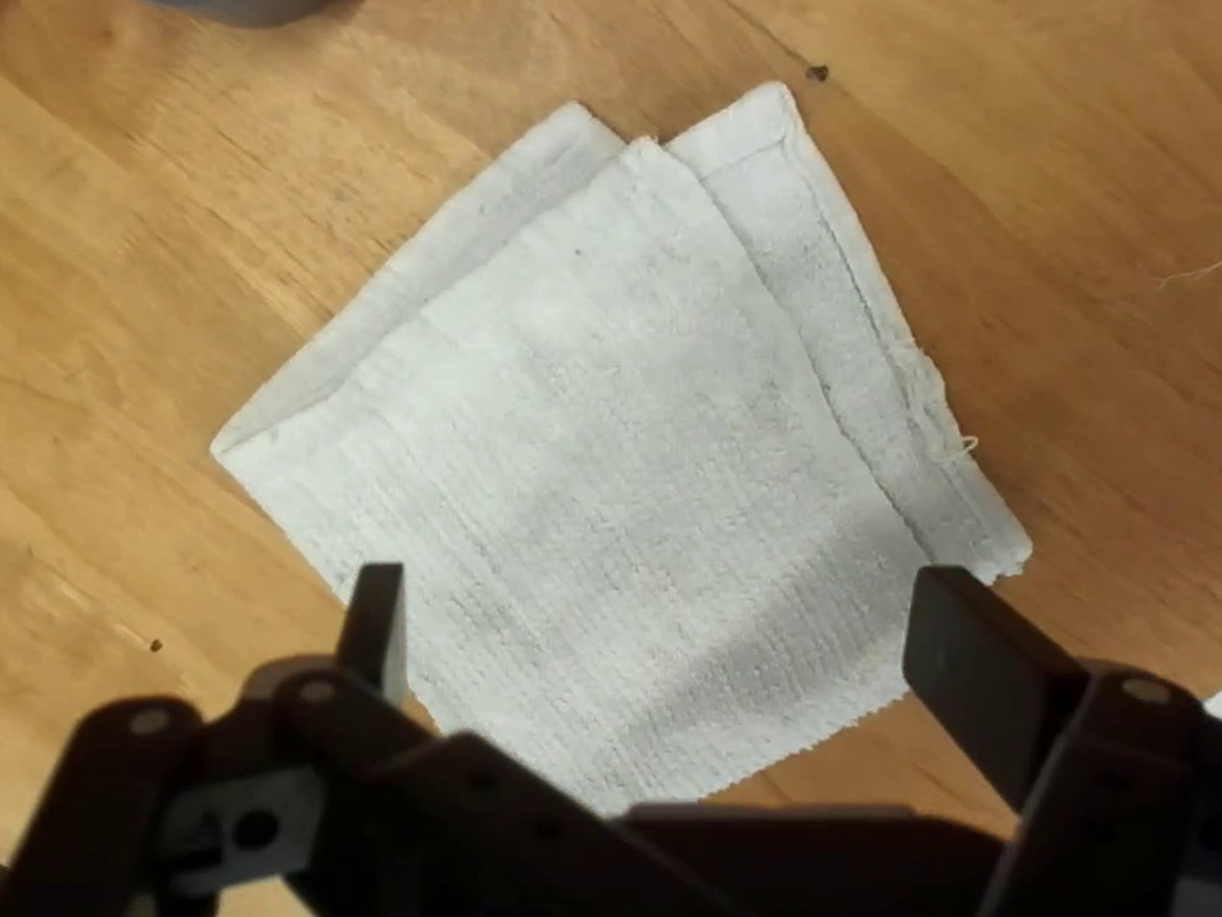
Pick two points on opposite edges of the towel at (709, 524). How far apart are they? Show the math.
Real size ≈ 21.3 cm
Edge pixels: (446, 207), (865, 712)
Size in the image = sqrt((865 - 446)^2 + (712 - 207)^2) = 656 px
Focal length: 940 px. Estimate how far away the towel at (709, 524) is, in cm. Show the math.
Depth = focal length * real size / size in the image = 940 * 21.3 / 656 = 30.5 cm
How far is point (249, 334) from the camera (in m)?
0.331
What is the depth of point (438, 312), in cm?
29.3
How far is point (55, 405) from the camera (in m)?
0.354
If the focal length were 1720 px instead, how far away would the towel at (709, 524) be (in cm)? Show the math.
Depth = focal length * real size / size in the image = 1720 * 21.3 / 656 = 55.8 cm
